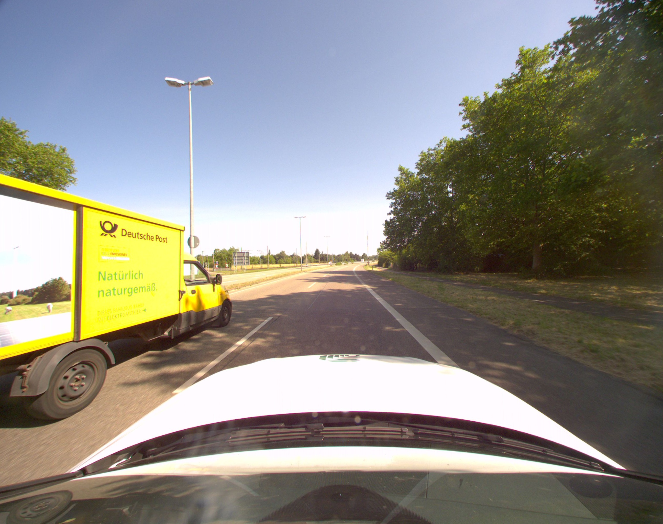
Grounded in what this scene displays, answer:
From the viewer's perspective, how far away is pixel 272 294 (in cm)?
1198

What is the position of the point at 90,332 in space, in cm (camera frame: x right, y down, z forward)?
(-265, 76, 268)

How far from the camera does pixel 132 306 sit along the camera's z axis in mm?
3243

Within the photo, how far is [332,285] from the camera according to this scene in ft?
52.7

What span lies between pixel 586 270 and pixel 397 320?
22.0m

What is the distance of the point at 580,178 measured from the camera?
8874 mm

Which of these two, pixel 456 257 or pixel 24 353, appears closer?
pixel 24 353

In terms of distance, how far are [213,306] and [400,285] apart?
1211cm

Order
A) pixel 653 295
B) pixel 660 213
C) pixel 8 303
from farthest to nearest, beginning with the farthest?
pixel 653 295, pixel 660 213, pixel 8 303

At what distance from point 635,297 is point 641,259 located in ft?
70.2

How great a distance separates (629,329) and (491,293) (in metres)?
6.50

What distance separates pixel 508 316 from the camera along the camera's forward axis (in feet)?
20.9

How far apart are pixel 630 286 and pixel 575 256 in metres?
5.61

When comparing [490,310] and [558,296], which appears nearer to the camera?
[490,310]

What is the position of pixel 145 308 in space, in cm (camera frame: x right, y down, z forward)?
(-270, 67, 352)

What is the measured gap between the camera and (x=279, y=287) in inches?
617

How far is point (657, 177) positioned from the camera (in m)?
7.76

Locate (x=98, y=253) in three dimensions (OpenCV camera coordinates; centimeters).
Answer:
(-267, -8, 279)

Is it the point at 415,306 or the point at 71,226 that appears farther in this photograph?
the point at 415,306

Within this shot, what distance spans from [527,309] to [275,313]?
7609 millimetres

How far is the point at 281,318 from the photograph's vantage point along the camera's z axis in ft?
22.2

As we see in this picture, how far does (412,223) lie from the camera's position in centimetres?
2997

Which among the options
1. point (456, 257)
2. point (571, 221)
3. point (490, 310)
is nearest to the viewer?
point (490, 310)
